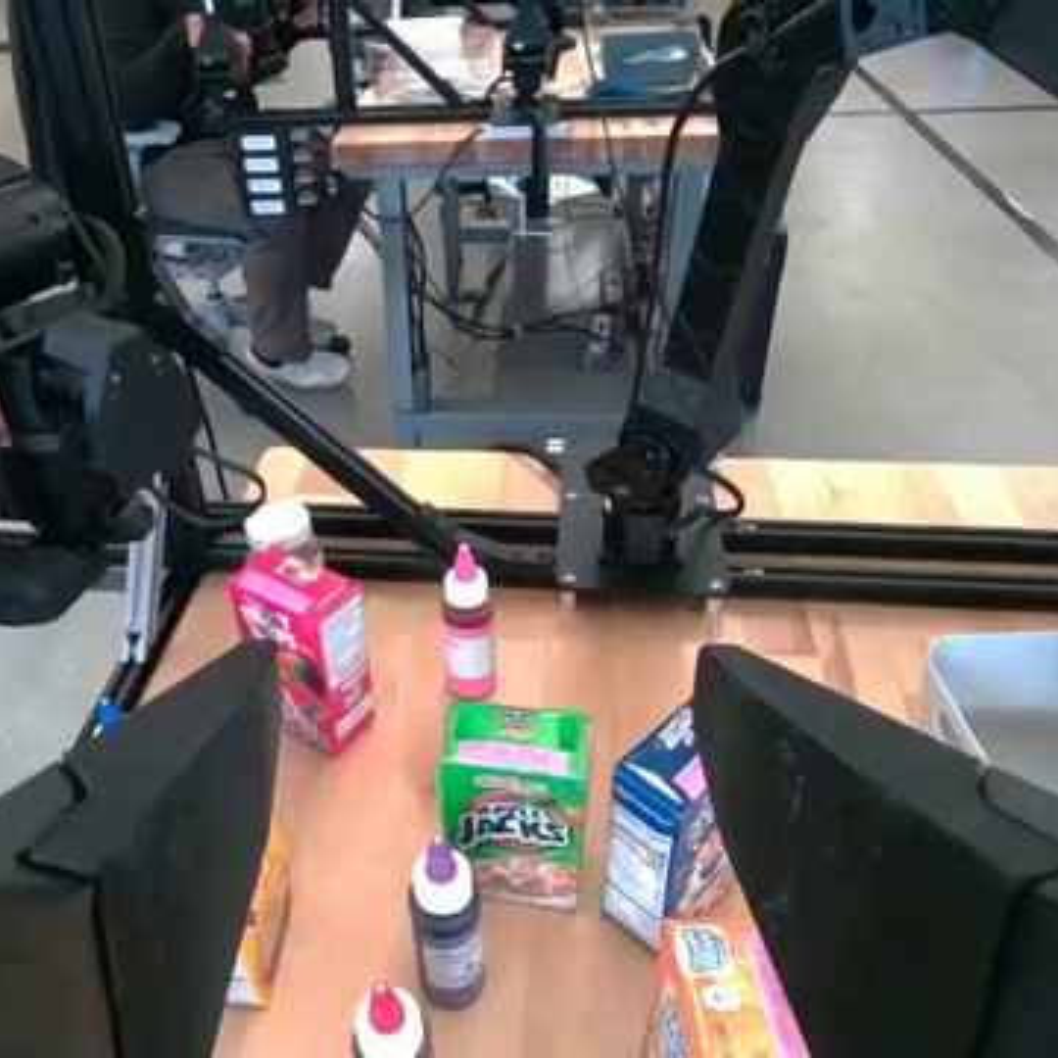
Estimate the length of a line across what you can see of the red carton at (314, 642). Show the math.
True size ≈ 13.5 cm
Edges: (271, 550), (357, 733)
Apparent size = √((357 − 271)² + (733 − 550)²) = 202 px
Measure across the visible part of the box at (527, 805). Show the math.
True size ≈ 7.2 cm
Edges: (438, 797), (582, 811)
Apparent size = √((582 − 438)² + (811 − 797)²) = 145 px
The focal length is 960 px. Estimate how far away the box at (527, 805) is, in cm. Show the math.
Depth = focal length × true size ÷ apparent size = 960 × 7.2 ÷ 145 = 47.7 cm
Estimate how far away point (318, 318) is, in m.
2.81
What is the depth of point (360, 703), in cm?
62.2
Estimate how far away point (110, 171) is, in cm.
60.5
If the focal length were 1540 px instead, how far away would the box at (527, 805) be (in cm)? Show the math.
Depth = focal length × true size ÷ apparent size = 1540 × 7.2 ÷ 145 = 76.5 cm
